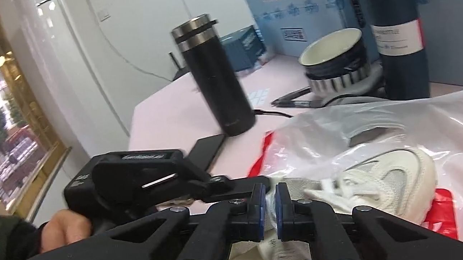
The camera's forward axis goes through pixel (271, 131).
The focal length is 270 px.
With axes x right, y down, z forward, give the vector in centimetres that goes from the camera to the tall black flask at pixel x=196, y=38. (-11.0, -13.7, 39.8)
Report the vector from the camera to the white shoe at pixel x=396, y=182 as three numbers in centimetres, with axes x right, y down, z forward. (9.8, 4.3, 18.2)
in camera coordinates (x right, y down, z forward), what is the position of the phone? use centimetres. (-10.4, 4.1, 45.8)
